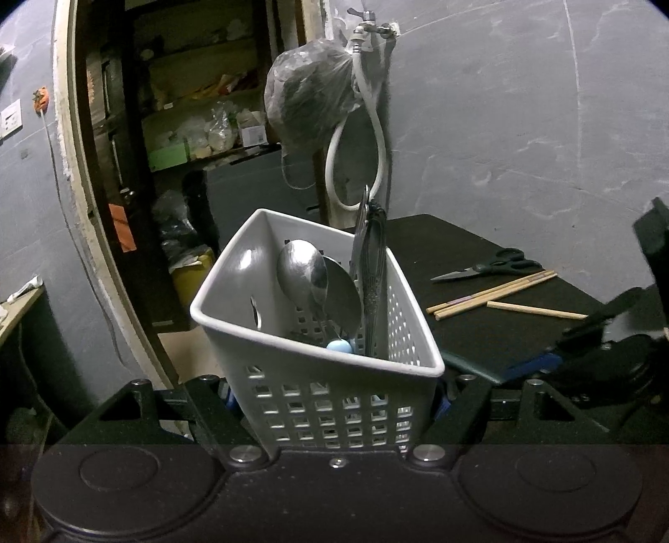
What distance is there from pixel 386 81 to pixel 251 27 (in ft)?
4.84

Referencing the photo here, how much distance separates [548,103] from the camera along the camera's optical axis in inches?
12.38

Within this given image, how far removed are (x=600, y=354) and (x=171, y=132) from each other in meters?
2.16

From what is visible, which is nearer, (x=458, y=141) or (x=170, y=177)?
(x=458, y=141)

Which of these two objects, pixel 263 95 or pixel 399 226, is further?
pixel 263 95

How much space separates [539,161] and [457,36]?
290 millimetres

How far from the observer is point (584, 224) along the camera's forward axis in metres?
0.33

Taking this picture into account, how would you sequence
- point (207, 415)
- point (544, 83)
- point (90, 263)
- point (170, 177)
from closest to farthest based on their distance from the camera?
1. point (207, 415)
2. point (544, 83)
3. point (90, 263)
4. point (170, 177)

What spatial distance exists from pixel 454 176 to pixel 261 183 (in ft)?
2.53

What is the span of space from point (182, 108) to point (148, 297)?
1.19 m

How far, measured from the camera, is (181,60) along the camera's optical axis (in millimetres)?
1384

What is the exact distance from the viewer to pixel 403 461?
0.181 feet

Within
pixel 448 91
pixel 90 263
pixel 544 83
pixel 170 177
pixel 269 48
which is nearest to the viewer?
pixel 544 83

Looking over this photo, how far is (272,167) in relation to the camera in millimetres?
1109

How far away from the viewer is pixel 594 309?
324 mm

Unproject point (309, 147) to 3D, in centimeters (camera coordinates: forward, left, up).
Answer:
(70.9, 6.8, 34.2)

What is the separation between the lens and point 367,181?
85.6 cm

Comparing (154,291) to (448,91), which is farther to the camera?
(154,291)

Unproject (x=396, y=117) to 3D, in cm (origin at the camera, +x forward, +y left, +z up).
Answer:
(69.9, -15.0, 42.9)

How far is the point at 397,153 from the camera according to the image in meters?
0.76

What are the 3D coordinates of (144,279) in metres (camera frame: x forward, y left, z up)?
(1.480, 1.057, 0.041)

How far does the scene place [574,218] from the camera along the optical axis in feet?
1.15

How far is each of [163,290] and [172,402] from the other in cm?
170.1
